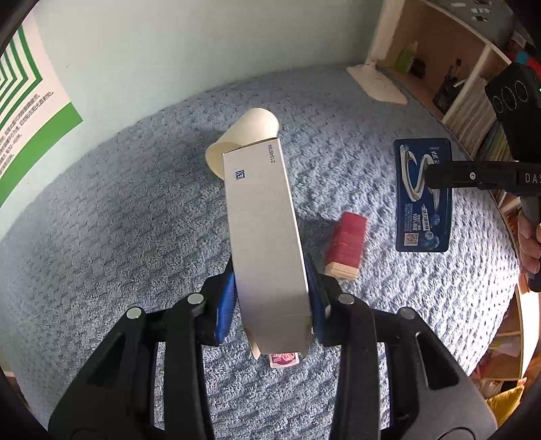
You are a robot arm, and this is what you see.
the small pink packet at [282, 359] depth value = 0.181 m
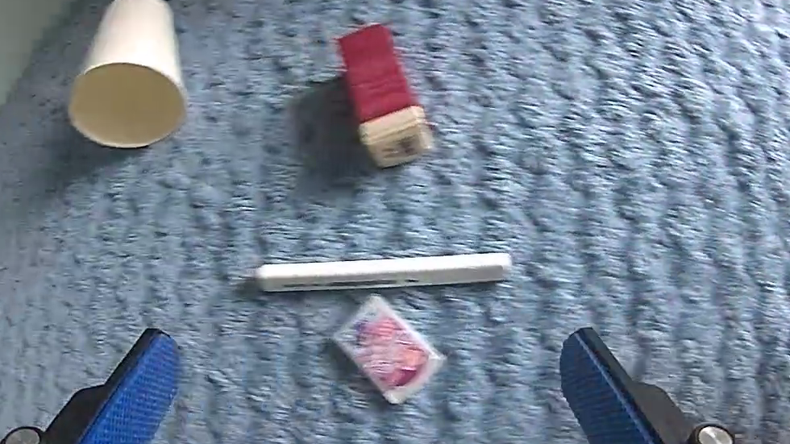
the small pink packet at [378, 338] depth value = 0.217 m
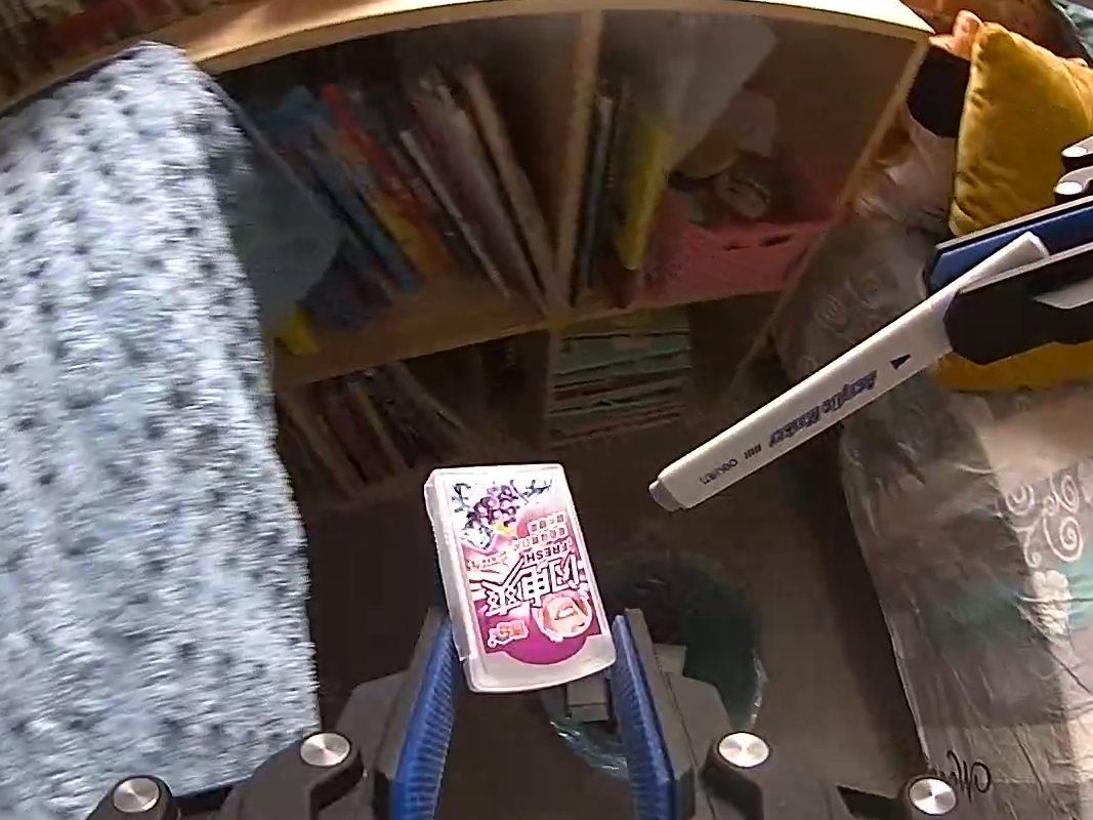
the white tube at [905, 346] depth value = 0.116 m
